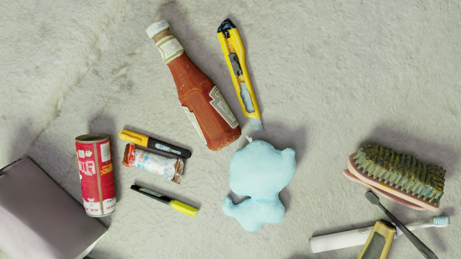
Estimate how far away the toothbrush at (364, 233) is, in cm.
73.7
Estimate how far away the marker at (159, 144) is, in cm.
75.7
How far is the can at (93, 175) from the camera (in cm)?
77.3
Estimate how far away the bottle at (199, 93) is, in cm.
69.2
